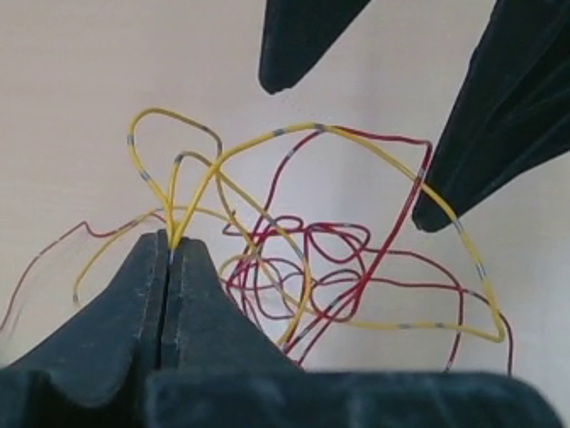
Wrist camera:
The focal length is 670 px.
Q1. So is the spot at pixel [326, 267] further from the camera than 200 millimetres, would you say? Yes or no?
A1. Yes

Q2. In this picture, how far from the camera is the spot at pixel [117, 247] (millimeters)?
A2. 404 millimetres

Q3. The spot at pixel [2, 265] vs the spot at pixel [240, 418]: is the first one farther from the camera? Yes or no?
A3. Yes

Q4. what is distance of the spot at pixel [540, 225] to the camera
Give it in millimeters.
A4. 395 millimetres

